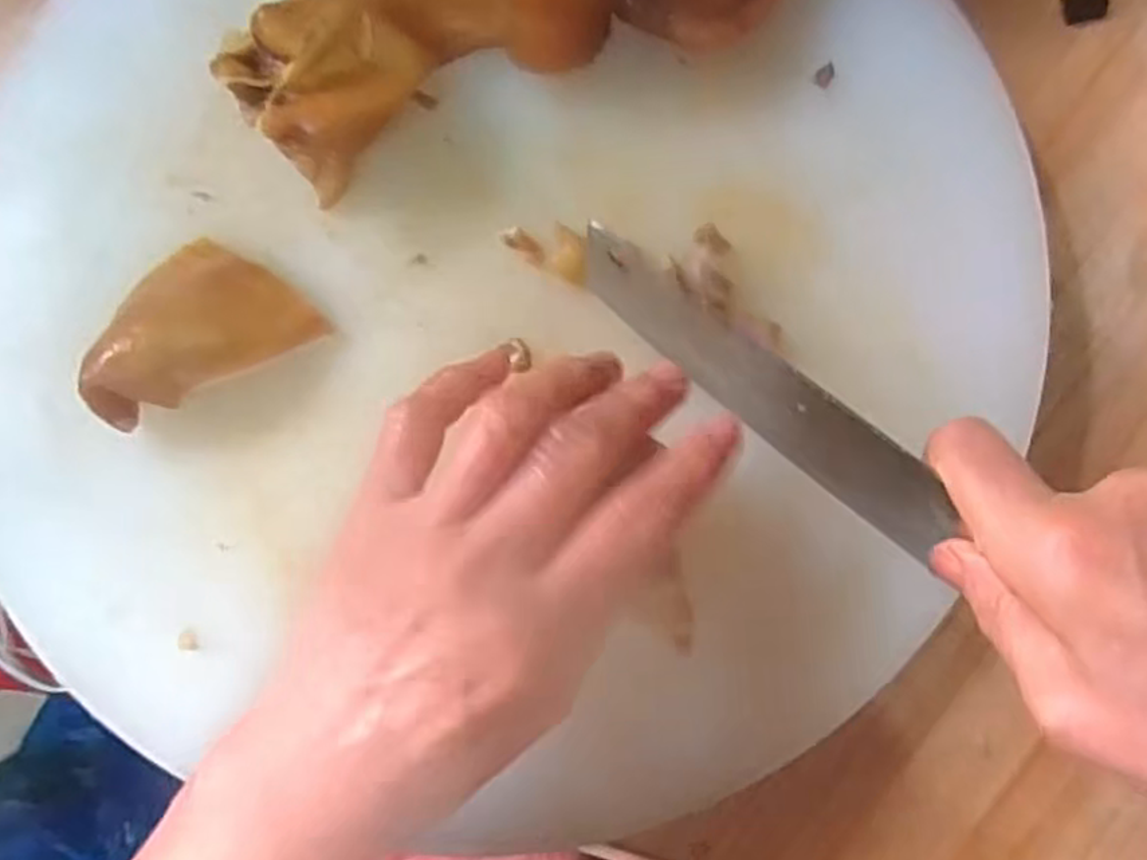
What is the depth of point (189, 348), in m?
0.304
